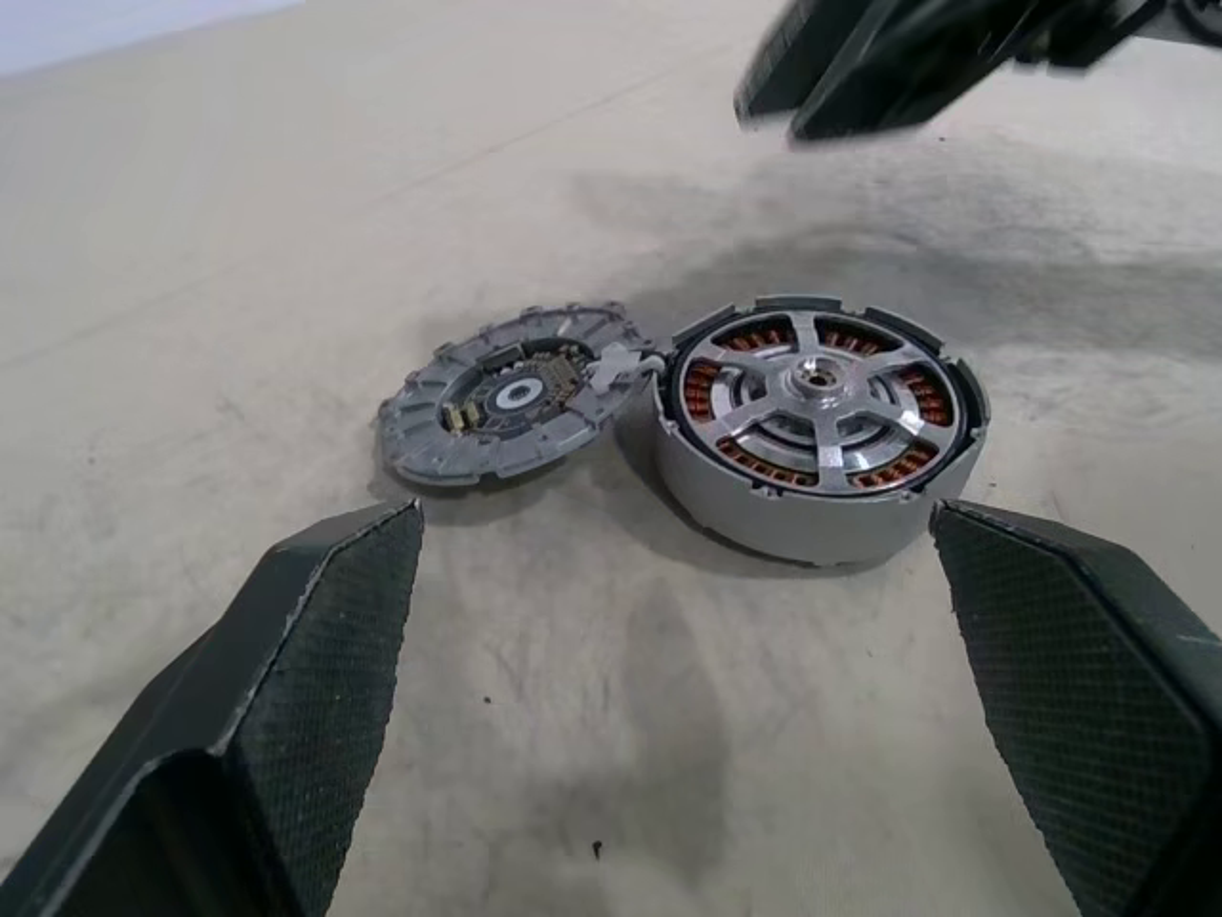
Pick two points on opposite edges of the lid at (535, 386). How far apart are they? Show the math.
True size ≈ 8.7 cm
Opposite edges: (382, 454), (645, 339)
Apparent size = √((645 - 382)² + (454 - 339)²) = 287 px
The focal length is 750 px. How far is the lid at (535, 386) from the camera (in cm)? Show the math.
Distance from the camera = focal length × true size / apparent size = 750 × 8.7 / 287 = 22.7 cm
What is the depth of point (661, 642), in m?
0.18
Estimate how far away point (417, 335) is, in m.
0.28
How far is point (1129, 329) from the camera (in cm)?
26.9
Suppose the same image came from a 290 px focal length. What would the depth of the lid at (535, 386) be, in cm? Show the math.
Distance from the camera = focal length × true size / apparent size = 290 × 8.7 / 287 = 8.8 cm
